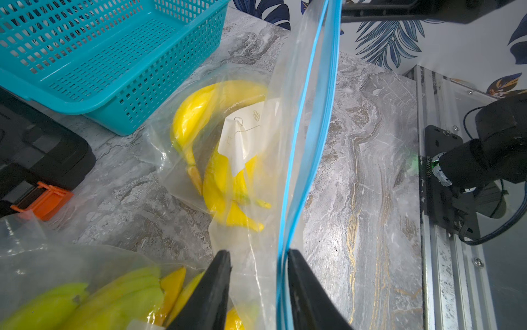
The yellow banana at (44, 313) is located 175 millimetres from the end effector's fingertips.
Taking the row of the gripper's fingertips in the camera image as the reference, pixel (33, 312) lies below it.
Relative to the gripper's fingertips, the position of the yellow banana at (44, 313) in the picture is lower.
